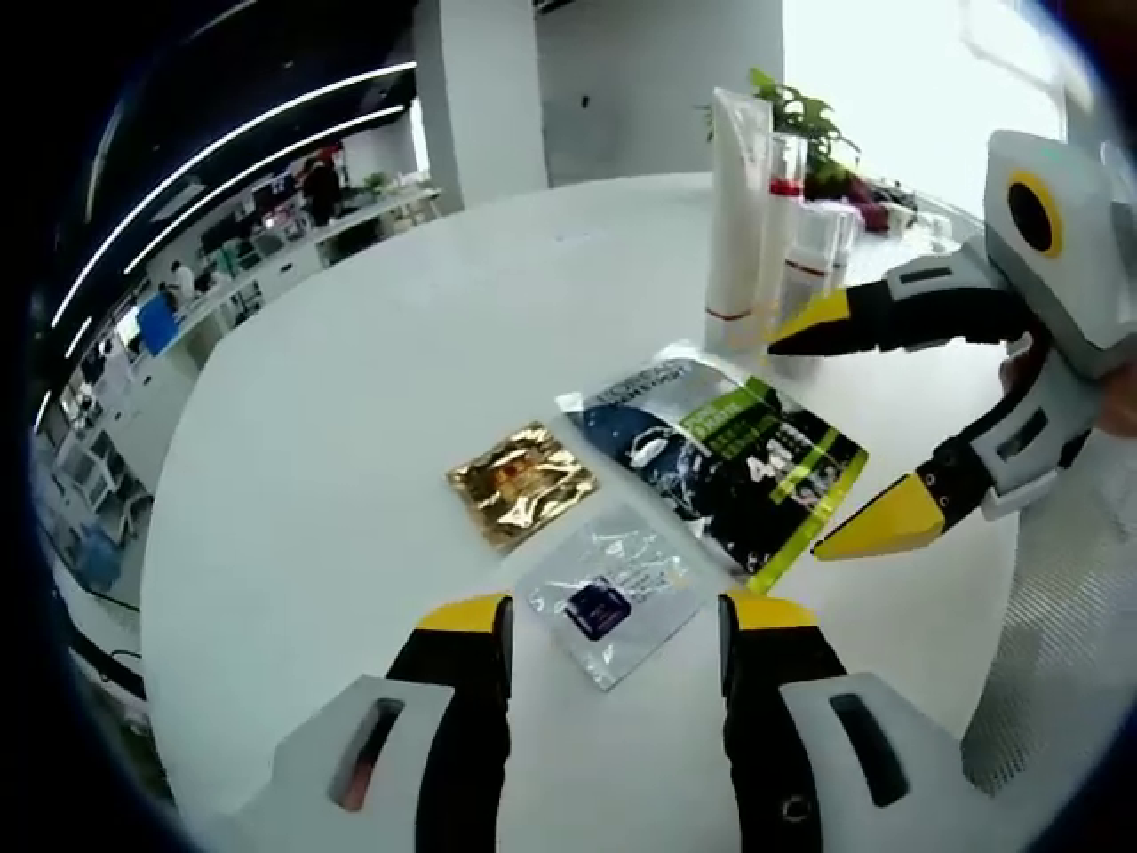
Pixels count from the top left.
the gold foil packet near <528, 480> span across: 2.5 inches
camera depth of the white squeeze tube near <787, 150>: 7.2 inches
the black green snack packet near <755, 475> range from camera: 7.2 inches
